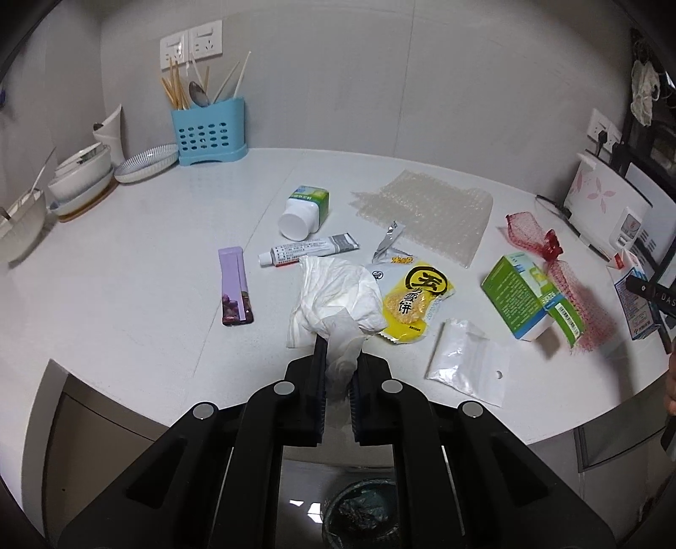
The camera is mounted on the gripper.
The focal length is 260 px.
**Question:** Kindly provide the distance between point (388, 153) and the worktop at pixel (139, 254).
A. 0.503m
B. 0.730m
**Answer:** A. 0.503m

**Question:** Point (331, 160) or the worktop at pixel (139, 254), which one's closer?
A. point (331, 160)
B. the worktop at pixel (139, 254)
**Answer:** B. the worktop at pixel (139, 254)

**Question:** how far away is point (212, 216) from point (331, 160)
A. 0.166m
B. 0.270m
**Answer:** B. 0.270m

**Question:** Given point (542, 310) and point (388, 153), return the one farther from the camera.
A. point (388, 153)
B. point (542, 310)
**Answer:** A. point (388, 153)

